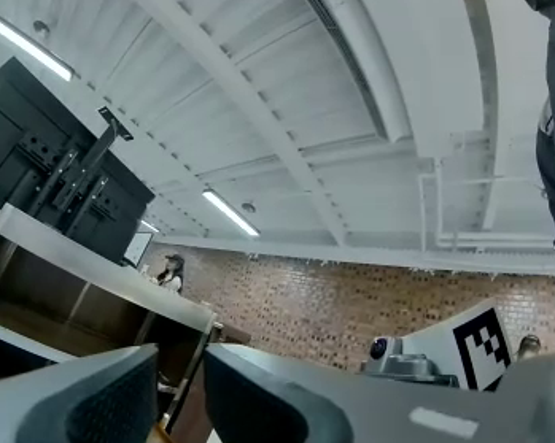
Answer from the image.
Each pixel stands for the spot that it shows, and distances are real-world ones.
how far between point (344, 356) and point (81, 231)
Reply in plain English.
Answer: 3.2m or so.
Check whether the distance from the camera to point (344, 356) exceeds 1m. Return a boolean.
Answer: true
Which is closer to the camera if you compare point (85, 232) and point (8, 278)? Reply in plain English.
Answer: Point (8, 278), by the look of it.
